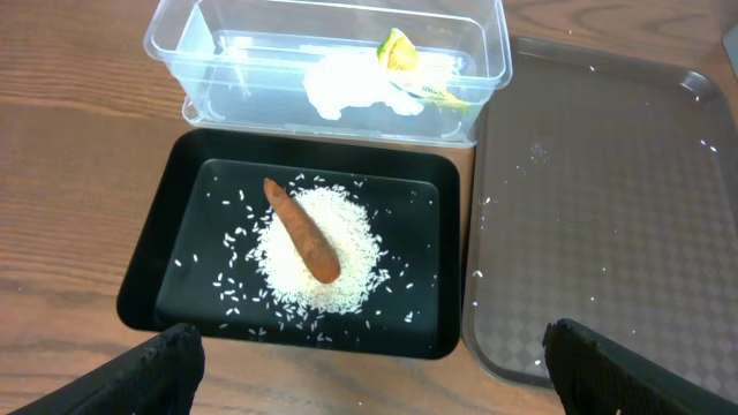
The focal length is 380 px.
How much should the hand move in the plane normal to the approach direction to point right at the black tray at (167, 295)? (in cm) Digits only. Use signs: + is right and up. [-18.0, -14.2]
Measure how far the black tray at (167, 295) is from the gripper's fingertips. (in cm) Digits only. 29.7
